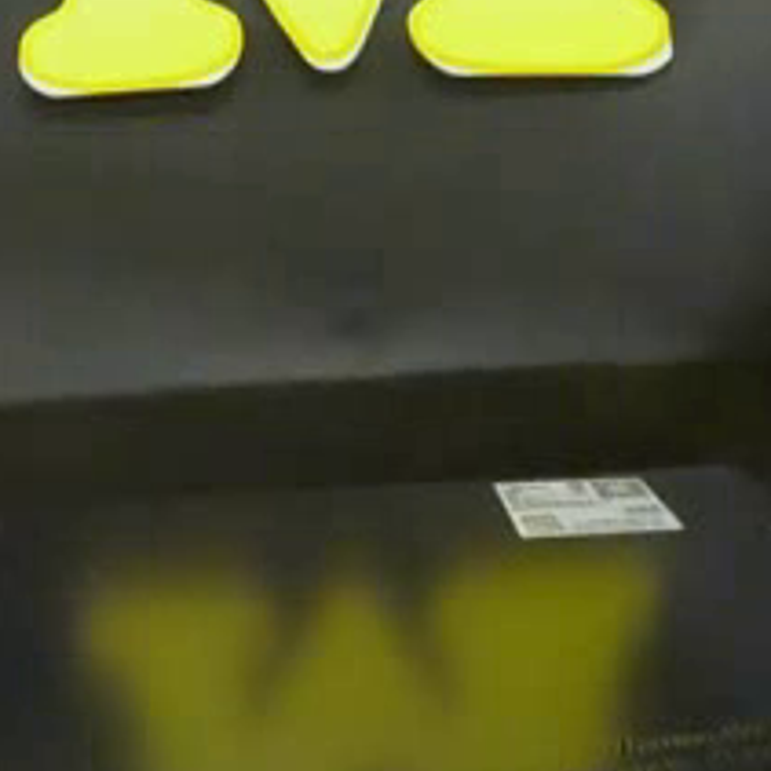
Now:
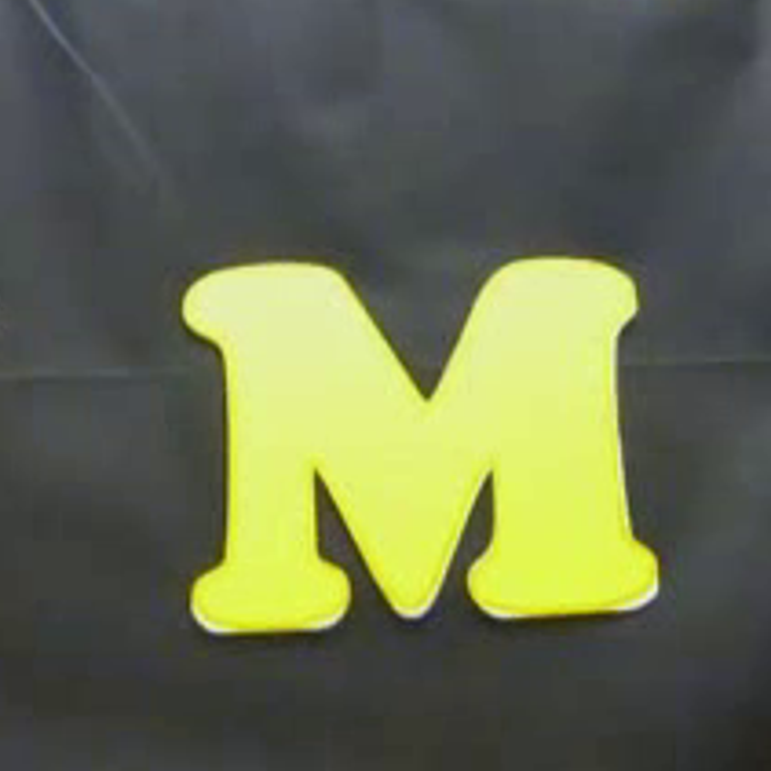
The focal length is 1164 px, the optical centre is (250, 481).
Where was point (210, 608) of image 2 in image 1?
[46, 65]
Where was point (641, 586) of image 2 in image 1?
[649, 46]
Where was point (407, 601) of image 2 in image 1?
[324, 49]
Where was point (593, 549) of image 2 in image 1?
out of view
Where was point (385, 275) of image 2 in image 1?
out of view
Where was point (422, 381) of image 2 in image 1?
out of view
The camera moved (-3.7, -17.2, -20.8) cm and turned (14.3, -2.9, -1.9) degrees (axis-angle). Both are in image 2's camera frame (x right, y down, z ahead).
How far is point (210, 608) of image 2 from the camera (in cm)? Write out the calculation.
Same point in image 1: (46, 65)
Lens distortion: too large to triangulate
Estimated depth ~ 73.9 cm
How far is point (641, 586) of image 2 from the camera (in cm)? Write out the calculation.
Same point in image 1: (649, 46)
Lens distortion: too large to triangulate
Estimated depth ~ 74.4 cm
